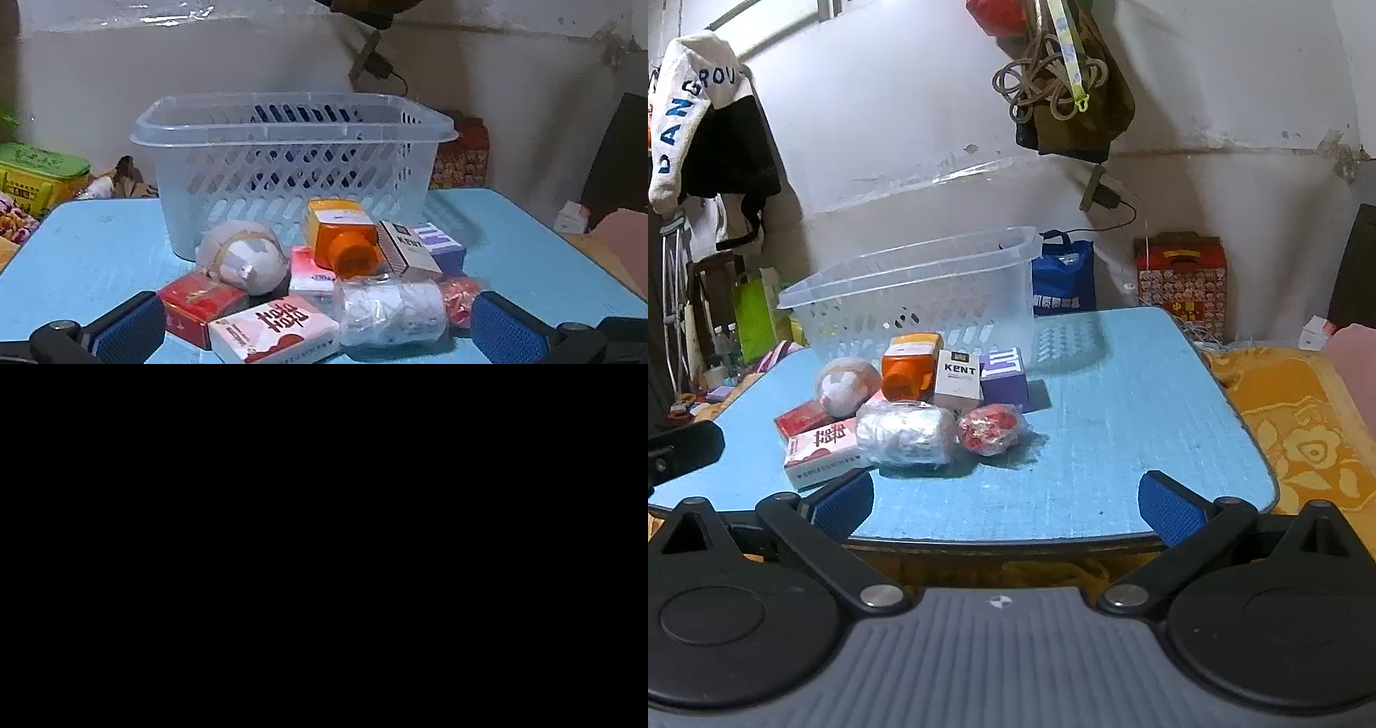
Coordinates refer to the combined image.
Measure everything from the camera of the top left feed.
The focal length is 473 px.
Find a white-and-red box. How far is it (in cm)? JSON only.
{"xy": [276, 337], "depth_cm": 27.2}
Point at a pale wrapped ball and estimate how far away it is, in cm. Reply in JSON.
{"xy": [245, 255], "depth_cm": 32.5}
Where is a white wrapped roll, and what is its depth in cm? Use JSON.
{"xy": [391, 311], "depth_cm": 28.2}
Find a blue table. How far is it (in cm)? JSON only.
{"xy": [96, 265], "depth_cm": 39.2}
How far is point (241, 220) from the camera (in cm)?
36.7
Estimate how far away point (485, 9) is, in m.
1.15
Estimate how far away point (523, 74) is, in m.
1.21
